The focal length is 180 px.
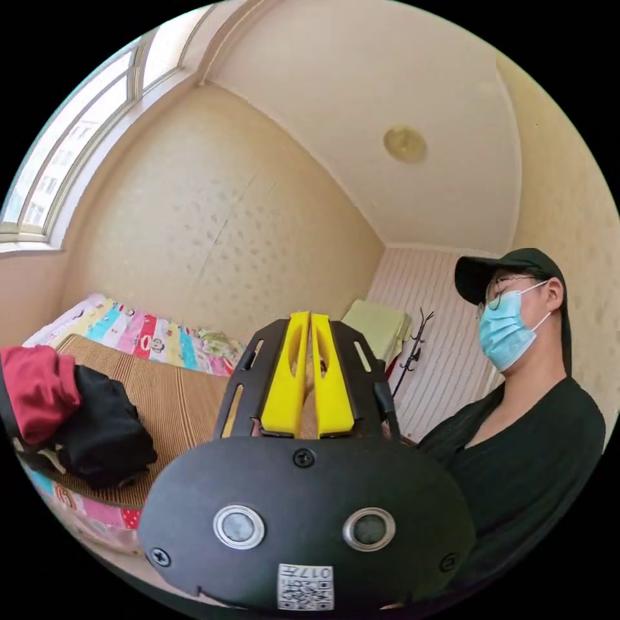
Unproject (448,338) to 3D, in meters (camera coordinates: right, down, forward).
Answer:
(2.211, 0.350, 2.484)

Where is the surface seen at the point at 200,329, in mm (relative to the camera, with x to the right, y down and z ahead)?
(-1287, 151, 1871)

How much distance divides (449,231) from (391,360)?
2287 millimetres

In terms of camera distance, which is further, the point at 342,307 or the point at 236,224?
the point at 342,307

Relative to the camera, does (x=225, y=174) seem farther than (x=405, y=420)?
No

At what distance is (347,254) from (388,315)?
1.23 metres

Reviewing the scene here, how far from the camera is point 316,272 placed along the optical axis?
8.636ft

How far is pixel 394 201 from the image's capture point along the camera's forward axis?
225.2 centimetres

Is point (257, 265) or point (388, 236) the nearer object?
point (257, 265)

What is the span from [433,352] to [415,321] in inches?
24.89

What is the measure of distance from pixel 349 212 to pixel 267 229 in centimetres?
144.2

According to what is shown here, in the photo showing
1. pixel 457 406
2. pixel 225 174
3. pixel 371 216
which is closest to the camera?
pixel 225 174

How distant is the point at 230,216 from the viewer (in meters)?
1.71

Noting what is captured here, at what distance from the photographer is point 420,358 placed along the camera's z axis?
106.11 inches

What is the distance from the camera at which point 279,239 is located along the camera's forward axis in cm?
213.3

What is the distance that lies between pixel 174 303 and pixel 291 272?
1491mm

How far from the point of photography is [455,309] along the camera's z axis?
2.49m

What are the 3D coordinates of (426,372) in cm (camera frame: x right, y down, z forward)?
(186.5, 92.2, 257.3)

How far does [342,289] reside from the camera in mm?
3083

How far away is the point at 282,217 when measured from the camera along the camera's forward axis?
2.05 m

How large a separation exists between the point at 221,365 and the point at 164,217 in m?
1.59

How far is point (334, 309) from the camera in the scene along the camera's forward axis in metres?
3.14

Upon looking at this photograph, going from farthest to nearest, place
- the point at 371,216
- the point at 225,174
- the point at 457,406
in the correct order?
the point at 371,216 → the point at 457,406 → the point at 225,174
